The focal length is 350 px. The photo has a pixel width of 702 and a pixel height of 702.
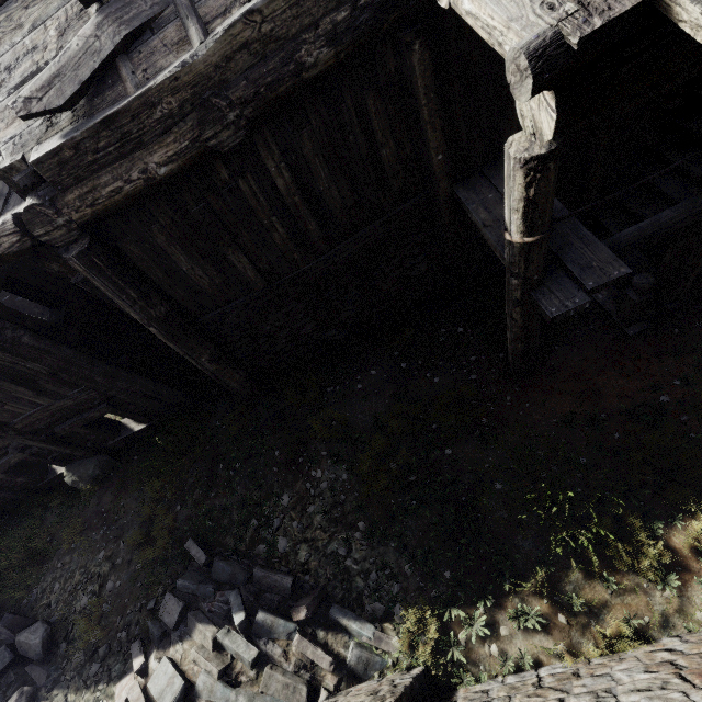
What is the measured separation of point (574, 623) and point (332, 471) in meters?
3.87

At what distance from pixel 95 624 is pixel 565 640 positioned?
767 centimetres

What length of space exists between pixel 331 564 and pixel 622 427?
4.87 m

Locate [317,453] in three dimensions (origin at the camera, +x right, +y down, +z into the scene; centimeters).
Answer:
(-63, 194, 665)

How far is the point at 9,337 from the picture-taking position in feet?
18.0

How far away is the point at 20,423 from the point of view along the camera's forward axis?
696 centimetres

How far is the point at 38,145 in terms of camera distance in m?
4.03

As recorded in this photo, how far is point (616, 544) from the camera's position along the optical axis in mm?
4441

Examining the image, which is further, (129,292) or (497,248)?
(129,292)

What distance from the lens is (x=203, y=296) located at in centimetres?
582

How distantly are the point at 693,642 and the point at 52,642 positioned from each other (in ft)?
32.6

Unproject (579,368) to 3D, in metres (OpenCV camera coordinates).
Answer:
(3.80, 0.28, 5.84)

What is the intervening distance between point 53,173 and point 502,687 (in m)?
7.79

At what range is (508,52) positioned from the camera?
234 centimetres

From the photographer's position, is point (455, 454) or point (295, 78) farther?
point (455, 454)

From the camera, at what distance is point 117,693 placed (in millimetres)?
5531

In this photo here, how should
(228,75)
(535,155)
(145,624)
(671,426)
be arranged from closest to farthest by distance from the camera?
(535,155) → (228,75) → (671,426) → (145,624)

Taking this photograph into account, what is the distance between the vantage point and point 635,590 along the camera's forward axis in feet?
14.1

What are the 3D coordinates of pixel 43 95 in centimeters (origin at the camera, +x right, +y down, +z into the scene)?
(-329, -273, 376)

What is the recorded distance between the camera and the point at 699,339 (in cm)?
538

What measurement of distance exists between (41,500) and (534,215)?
11.8 meters

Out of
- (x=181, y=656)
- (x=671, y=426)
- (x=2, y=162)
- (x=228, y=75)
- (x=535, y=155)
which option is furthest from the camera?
(x=181, y=656)

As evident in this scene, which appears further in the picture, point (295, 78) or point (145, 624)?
point (145, 624)
